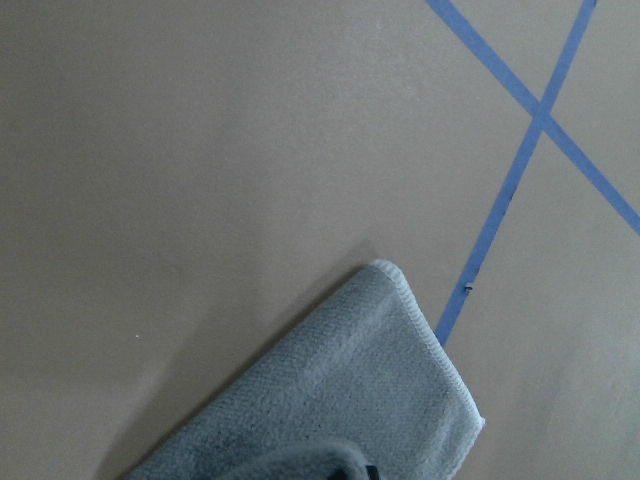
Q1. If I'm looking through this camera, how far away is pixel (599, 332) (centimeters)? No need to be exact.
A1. 30 centimeters.

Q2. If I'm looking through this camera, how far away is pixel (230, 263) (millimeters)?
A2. 179 millimeters.

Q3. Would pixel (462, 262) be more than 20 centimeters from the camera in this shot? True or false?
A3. True.

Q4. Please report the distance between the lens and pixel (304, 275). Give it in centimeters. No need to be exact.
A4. 19 centimeters.

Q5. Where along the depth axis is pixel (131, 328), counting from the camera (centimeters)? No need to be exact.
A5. 16 centimeters.

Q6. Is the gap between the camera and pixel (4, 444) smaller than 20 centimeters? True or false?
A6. True.

